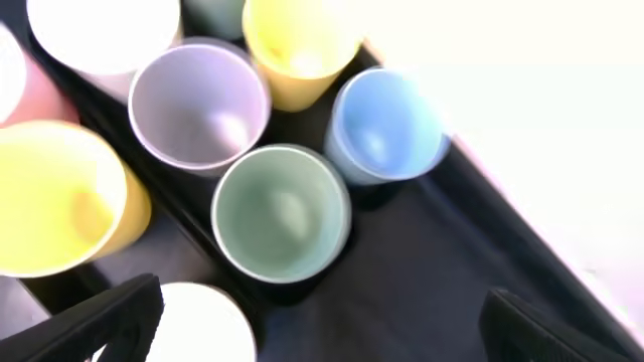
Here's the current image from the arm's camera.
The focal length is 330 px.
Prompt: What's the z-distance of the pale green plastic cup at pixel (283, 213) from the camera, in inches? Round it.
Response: 10

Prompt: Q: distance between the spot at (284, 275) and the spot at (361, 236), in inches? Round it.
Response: 4

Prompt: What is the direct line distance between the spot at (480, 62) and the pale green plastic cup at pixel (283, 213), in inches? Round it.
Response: 8

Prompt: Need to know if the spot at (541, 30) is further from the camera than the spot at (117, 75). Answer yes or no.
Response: yes

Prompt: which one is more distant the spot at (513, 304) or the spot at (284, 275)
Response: spot at (284, 275)

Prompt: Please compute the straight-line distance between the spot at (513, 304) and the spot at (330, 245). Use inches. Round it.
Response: 5

